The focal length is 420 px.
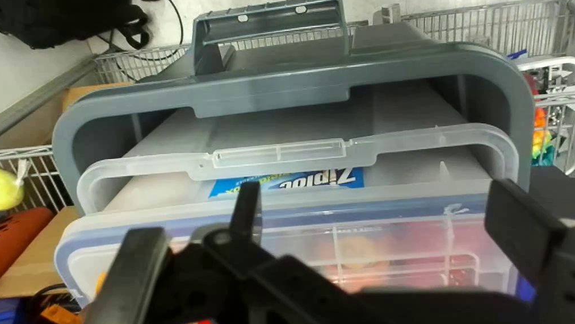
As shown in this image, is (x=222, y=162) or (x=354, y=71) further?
(x=222, y=162)

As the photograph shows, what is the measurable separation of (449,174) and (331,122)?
0.401 ft

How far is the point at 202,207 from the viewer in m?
0.331

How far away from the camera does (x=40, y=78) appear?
108.0 centimetres

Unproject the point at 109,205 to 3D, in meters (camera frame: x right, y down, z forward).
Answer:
(-0.165, 0.040, 0.394)

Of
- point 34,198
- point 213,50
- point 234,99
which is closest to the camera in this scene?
point 234,99

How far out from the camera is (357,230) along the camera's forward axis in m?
0.312

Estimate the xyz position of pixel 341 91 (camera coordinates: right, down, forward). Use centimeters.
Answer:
(4.3, -5.5, 32.2)

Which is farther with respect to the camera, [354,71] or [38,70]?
[38,70]

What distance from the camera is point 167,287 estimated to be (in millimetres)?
105

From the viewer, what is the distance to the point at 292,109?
46.1 cm

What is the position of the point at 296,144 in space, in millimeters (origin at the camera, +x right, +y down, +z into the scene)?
(8, -15, 350)

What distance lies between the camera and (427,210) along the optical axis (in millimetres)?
299

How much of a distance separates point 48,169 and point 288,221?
62.5 centimetres

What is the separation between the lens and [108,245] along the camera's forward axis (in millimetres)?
338

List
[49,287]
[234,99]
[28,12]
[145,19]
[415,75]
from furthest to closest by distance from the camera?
[145,19], [28,12], [49,287], [234,99], [415,75]

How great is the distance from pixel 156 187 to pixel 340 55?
20.8cm

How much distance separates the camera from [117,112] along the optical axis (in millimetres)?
353

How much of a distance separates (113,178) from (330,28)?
247 mm

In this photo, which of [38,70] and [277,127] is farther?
[38,70]

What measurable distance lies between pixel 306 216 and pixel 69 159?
0.229 metres

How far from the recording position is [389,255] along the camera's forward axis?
322 mm

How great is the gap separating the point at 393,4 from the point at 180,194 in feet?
2.838
